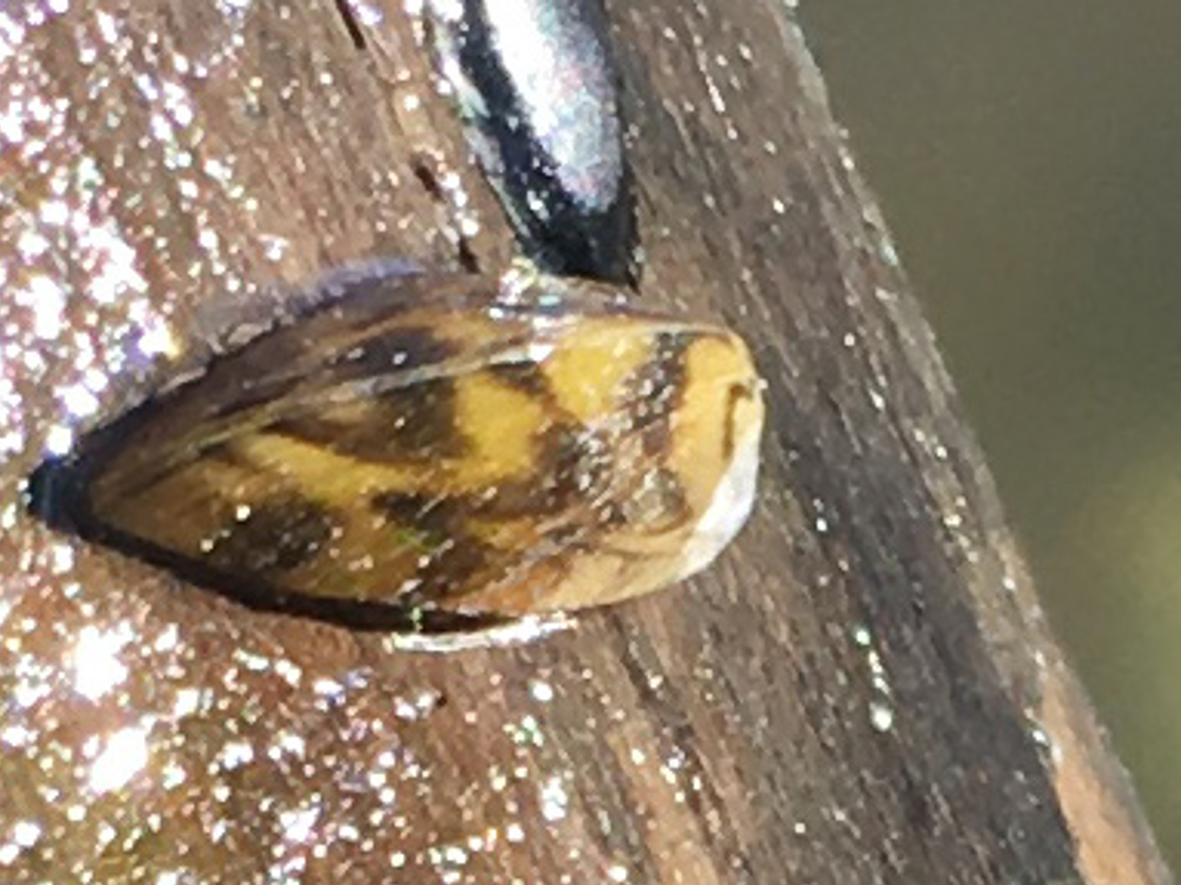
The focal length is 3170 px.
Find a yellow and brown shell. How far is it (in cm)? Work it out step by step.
Location: (442, 454)
Edge pixels: (72, 485), (757, 430)
Apparent size = sqrt((757 - 72)**2 + (485 - 430)**2) = 687 px
Physical size ~ 2.1 cm
Depth = focal length * physical size / apparent size = 3170 * 2.1 / 687 = 9.7 cm
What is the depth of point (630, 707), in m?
0.10
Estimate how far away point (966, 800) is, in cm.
11.0
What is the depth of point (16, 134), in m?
0.10
